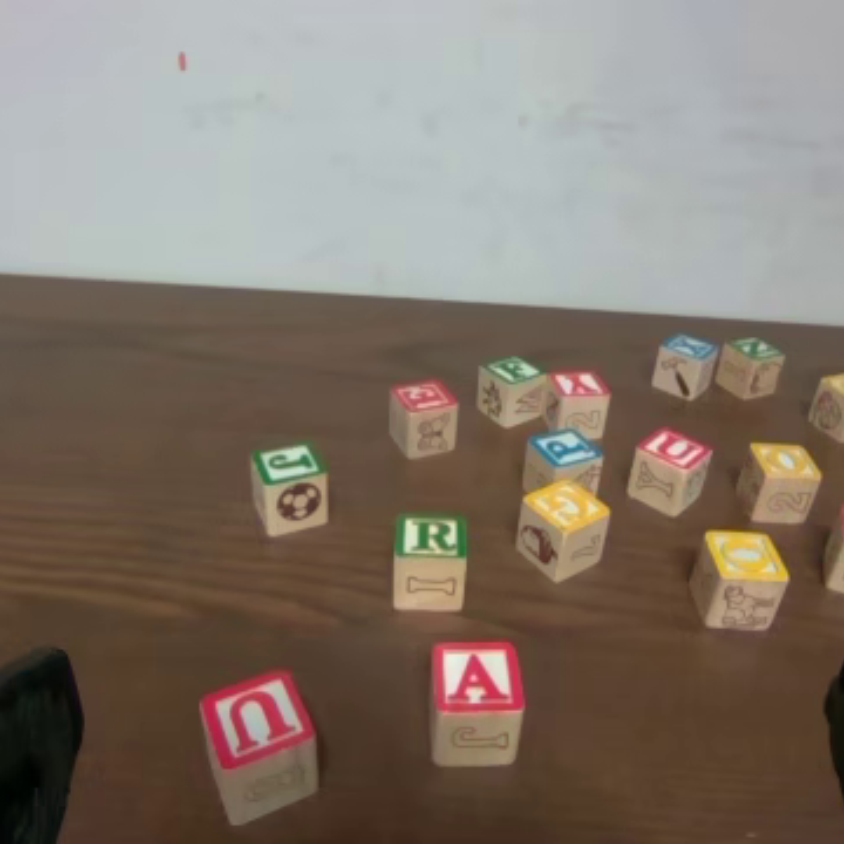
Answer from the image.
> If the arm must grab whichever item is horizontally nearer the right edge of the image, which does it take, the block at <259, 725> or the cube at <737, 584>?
The cube.
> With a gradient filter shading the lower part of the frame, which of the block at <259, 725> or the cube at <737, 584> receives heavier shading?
The block.
